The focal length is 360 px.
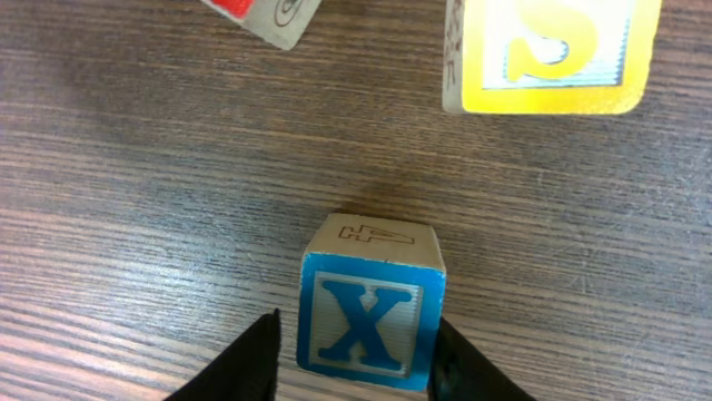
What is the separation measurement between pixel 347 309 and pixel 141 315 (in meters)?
0.082

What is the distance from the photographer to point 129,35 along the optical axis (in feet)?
0.324

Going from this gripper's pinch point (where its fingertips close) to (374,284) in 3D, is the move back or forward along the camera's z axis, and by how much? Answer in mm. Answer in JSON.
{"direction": "back", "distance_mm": 17}

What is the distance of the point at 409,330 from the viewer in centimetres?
7.8

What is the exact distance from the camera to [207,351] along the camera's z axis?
0.394 ft

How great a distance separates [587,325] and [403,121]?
0.077 metres

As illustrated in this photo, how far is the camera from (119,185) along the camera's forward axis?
110 mm

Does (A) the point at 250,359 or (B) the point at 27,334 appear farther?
(B) the point at 27,334

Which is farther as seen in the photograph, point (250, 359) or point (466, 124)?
point (466, 124)

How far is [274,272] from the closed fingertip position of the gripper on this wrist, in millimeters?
31

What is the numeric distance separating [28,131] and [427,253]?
12.5 cm

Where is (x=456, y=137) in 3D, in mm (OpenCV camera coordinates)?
(27, -16, 93)

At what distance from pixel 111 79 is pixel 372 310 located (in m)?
0.097

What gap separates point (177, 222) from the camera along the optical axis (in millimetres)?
110

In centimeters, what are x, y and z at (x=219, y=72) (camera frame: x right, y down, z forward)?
(-3.6, -3.4, 9.8)

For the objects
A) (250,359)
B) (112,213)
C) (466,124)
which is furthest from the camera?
(112,213)

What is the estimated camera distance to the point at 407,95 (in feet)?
0.304

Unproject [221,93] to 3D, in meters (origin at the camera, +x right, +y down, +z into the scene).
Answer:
(-0.036, -0.029, 0.099)

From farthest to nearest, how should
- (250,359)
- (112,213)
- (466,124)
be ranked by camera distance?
(112,213) > (466,124) > (250,359)

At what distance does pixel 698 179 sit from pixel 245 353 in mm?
113

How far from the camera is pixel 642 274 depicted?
95mm

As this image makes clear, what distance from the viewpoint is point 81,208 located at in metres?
0.114

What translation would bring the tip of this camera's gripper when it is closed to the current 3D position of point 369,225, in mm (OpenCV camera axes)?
(5, -28, 1)

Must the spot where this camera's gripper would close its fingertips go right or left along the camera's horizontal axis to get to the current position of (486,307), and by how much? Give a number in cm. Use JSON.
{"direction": "right", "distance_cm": 3.9}

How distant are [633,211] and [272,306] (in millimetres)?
104

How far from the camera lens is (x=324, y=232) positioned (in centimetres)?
8.8

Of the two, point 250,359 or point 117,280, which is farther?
point 117,280
